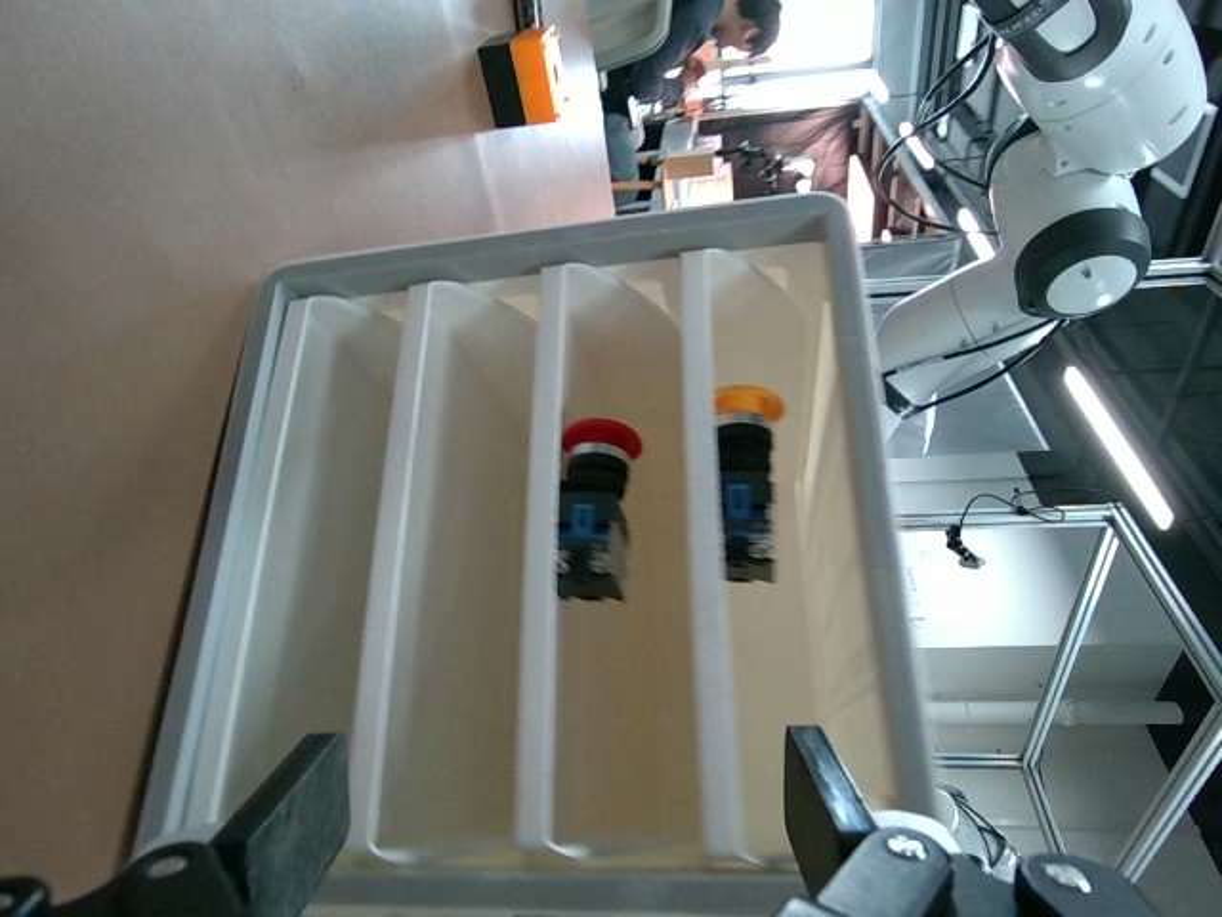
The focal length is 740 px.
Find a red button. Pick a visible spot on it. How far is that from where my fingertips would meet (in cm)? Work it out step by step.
Where the fingertips would meet: at (570, 746), depth ≈ 16.4 cm
Red button: at (596, 509), depth ≈ 31.7 cm
Forward = object depth − fingertip depth = 31.7 − 16.4 = 15.3 cm
Right of the fingertips ≈ 0.2 cm
Down from the fingertips ≈ -4.4 cm
Straight-line distance = √(forward² + right² + down²) = √(15.3² + 0.2² + (-4.4)²) = 15.9 cm
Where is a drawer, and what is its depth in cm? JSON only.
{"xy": [344, 574], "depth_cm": 35.8}
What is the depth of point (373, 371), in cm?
38.9
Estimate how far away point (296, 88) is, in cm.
41.2
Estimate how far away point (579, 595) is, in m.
0.317
